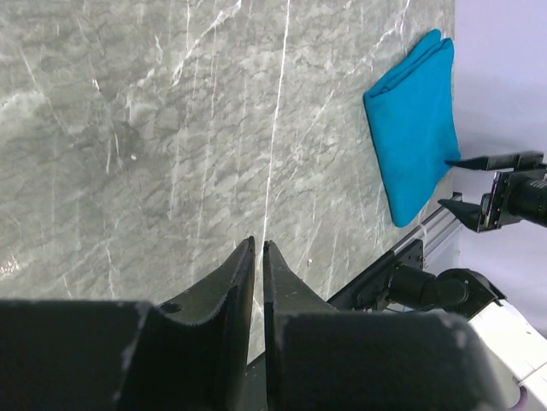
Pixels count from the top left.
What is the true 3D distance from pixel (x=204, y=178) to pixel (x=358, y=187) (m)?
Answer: approx 0.238 metres
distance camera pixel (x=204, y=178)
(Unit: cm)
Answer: I'd estimate 30.1 centimetres.
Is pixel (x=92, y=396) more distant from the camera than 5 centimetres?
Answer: No
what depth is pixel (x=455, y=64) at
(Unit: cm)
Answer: It's roughly 60.9 centimetres from the lens.
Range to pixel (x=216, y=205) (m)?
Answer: 0.315 metres.
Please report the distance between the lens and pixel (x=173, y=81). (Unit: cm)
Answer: It's about 26.9 centimetres away.
